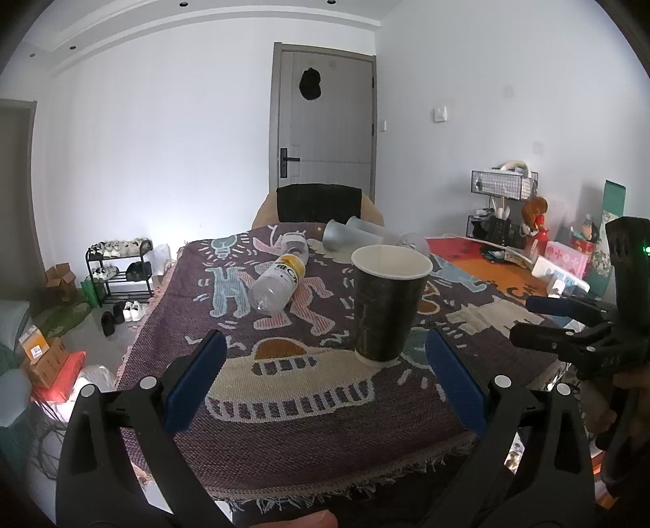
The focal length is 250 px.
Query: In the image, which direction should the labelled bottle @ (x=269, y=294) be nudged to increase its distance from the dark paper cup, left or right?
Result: left
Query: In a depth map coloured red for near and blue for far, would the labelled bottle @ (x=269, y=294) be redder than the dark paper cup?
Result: no
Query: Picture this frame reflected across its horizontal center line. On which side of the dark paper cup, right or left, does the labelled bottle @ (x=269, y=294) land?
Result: left
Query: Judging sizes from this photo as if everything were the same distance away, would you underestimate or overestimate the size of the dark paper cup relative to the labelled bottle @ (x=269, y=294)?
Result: overestimate
